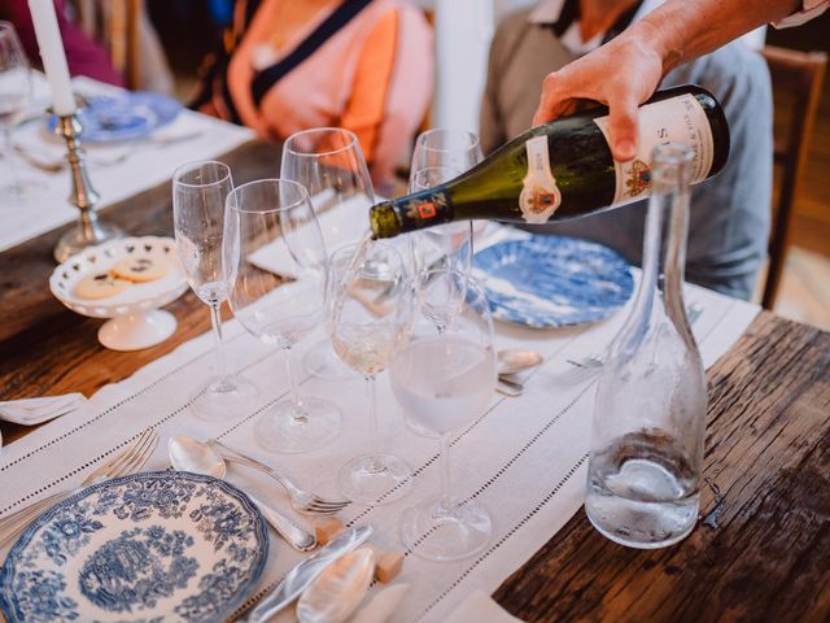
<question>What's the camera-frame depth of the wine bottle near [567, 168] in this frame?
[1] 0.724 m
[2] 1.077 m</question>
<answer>2</answer>
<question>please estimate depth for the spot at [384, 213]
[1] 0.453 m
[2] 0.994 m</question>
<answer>2</answer>
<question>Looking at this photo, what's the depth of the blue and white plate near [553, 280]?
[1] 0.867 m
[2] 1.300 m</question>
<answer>2</answer>
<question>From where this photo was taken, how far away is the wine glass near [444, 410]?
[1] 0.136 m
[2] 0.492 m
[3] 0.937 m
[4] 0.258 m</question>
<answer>3</answer>
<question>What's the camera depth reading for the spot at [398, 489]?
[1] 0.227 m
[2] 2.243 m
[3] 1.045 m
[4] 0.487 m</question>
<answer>3</answer>
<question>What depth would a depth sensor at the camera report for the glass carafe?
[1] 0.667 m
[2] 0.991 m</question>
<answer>2</answer>
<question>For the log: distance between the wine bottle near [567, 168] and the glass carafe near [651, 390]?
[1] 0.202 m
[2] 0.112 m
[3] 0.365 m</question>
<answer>1</answer>
